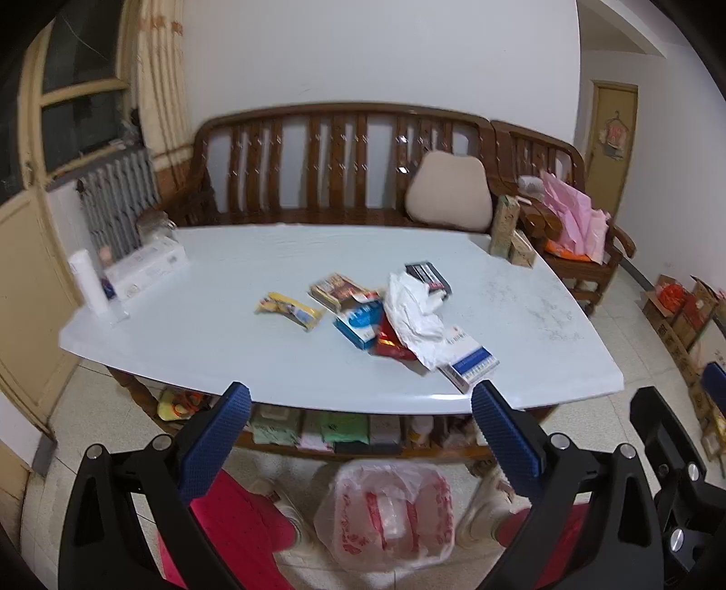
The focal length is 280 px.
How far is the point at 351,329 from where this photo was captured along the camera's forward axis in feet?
1.187

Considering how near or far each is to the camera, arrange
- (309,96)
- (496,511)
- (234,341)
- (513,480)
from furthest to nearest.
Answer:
(309,96), (496,511), (234,341), (513,480)

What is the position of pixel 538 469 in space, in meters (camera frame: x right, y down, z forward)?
(0.051, 0.048, 0.058)

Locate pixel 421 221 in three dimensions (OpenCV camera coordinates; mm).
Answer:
(291, -401, 1268)

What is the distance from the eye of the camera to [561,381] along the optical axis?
0.305 m

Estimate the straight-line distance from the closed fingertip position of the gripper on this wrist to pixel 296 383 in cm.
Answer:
20.9

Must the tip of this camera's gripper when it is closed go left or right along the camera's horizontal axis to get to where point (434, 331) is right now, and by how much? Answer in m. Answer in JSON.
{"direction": "right", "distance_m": 0.087}

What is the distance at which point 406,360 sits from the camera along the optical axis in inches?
13.59

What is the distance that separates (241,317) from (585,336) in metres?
0.580

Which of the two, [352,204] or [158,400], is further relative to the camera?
[352,204]

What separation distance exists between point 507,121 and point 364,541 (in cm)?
194.7

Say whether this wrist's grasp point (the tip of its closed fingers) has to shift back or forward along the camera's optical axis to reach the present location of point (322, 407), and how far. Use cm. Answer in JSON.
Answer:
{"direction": "forward", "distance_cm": 16.7}

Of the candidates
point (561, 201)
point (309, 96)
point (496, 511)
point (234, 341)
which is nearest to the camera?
point (234, 341)

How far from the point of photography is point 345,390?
31.2cm

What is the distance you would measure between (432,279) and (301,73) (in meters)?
1.432

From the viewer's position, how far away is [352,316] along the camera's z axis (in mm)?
379

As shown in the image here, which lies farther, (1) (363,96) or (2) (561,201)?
(1) (363,96)

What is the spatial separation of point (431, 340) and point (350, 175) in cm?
128.2

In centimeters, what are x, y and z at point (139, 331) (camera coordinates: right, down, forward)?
(-37.7, 4.6, 36.1)

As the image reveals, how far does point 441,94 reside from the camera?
3.764ft

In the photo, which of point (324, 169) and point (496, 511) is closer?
point (496, 511)

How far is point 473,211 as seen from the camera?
46.07 inches

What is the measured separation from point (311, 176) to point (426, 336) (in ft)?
4.288

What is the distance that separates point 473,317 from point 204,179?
62.50 inches

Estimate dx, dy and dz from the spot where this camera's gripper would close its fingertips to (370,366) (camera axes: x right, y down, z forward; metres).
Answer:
(0.012, 0.041, 0.208)

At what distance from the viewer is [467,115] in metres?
1.175

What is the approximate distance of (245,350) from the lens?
13.82 inches
